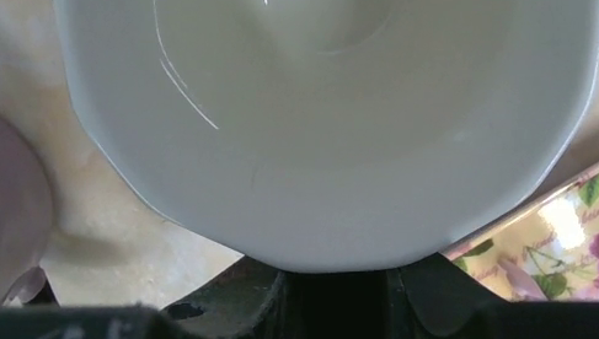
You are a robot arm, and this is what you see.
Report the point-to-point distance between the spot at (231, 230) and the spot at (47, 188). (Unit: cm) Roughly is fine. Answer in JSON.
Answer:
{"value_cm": 14}
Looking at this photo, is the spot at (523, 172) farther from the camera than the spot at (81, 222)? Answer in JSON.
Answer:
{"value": false}
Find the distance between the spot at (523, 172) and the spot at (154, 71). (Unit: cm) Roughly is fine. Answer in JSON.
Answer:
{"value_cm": 7}
